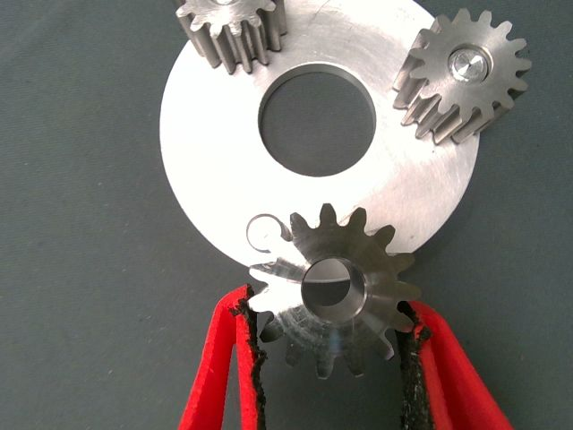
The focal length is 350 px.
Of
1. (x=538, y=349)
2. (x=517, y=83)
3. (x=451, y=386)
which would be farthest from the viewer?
(x=538, y=349)

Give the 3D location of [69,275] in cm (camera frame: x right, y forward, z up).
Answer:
(-9.7, 15.1, -2.5)

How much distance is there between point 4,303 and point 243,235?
10.9 cm

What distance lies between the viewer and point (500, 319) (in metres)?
0.149

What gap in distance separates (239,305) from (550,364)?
0.142 meters

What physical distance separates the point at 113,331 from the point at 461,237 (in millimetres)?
156

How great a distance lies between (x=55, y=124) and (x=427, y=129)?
16.4 cm

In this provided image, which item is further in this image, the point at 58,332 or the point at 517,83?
the point at 58,332

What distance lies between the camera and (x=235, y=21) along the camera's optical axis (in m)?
0.128

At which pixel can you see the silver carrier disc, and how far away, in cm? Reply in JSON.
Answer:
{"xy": [216, 143], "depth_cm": 15.0}

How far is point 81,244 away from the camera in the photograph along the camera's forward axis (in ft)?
0.498

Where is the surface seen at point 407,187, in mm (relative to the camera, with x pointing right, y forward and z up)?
(49, 148, 13)

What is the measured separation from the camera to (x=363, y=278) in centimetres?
8.1

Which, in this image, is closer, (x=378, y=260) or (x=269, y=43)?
(x=378, y=260)

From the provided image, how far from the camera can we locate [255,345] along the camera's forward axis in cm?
8.3

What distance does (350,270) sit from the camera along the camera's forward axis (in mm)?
85

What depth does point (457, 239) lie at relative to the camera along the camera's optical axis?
151 millimetres

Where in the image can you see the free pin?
(263, 233)

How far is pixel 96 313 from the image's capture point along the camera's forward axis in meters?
0.149
